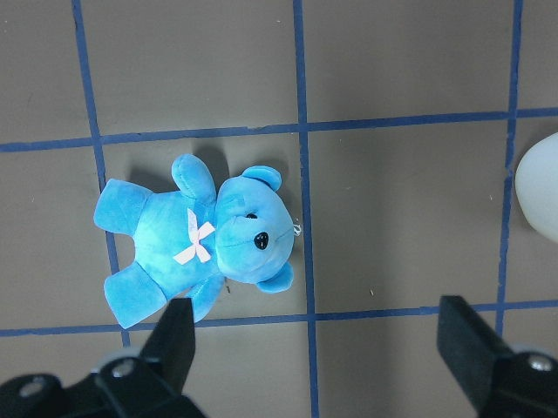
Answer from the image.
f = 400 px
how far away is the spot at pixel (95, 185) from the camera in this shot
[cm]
approx. 47.1 cm
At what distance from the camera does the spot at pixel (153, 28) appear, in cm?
approx. 44.7 cm
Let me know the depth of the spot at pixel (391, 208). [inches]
approx. 18.7 in
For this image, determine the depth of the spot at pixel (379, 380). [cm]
approx. 50.4 cm
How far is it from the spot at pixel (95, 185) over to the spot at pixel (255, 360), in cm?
approx. 28.5 cm
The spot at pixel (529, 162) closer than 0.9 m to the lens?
yes
